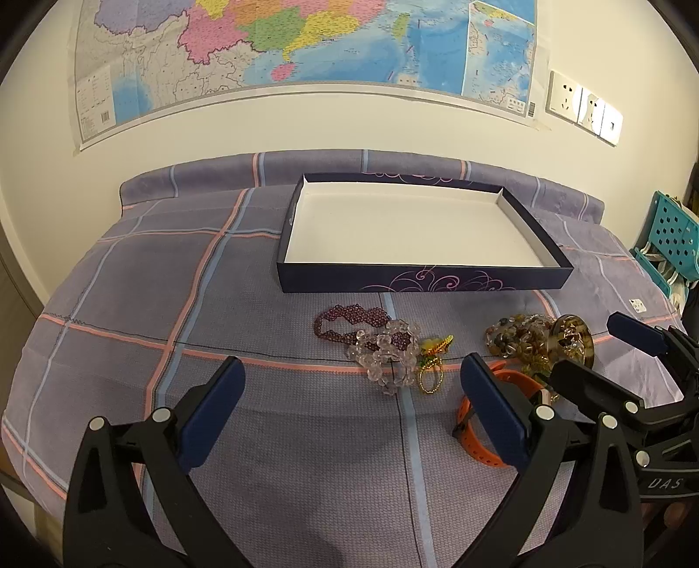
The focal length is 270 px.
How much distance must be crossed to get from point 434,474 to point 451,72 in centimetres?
47.7

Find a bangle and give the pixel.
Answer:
[587, 347]

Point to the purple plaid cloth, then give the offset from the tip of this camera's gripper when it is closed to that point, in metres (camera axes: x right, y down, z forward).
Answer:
[131, 306], offset (-0.207, -0.012, 0.059)

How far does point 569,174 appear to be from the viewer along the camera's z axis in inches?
15.44

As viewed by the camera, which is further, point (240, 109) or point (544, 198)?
point (544, 198)

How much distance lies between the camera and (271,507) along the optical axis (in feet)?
0.328

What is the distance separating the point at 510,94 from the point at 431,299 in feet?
1.296

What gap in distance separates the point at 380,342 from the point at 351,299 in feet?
0.171

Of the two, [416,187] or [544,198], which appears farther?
[544,198]

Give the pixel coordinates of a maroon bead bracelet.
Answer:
[345, 317]

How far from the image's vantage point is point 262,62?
0.932 ft

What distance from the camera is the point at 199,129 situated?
0.343 meters

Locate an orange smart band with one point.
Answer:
[476,433]

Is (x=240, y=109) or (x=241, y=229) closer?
(x=241, y=229)

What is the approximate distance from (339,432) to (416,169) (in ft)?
1.242

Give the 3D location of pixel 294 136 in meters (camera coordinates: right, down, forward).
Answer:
(-0.090, -0.228, 0.371)

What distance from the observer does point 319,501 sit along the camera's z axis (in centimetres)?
10.6

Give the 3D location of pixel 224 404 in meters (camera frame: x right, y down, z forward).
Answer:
(-0.047, 0.045, 0.083)

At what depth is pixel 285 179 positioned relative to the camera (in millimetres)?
390

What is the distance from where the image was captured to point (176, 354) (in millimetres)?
163

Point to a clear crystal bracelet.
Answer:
[387,350]

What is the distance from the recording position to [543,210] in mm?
362

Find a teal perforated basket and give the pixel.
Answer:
(673,236)
